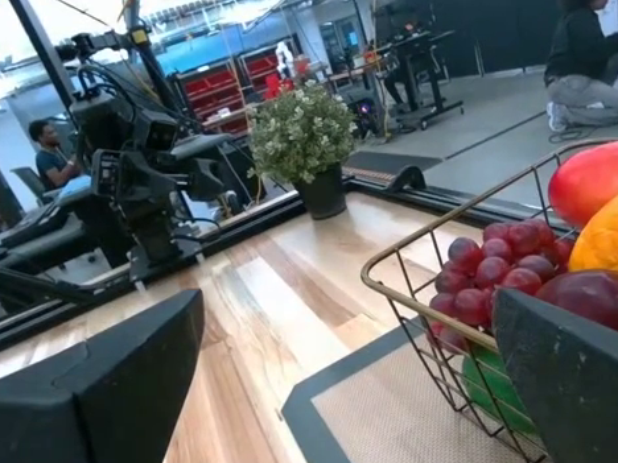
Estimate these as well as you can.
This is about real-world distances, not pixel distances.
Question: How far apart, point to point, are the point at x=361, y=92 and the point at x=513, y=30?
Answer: About 148cm apart.

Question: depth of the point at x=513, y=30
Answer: Somewhere near 394cm.

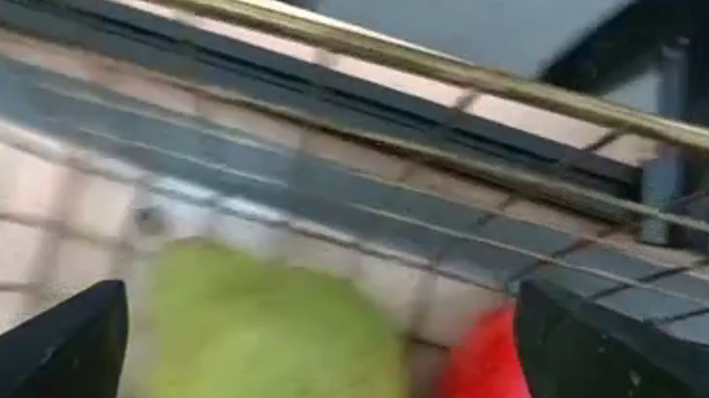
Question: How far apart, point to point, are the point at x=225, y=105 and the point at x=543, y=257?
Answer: About 14cm apart.

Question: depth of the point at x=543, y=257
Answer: Somewhere near 26cm.

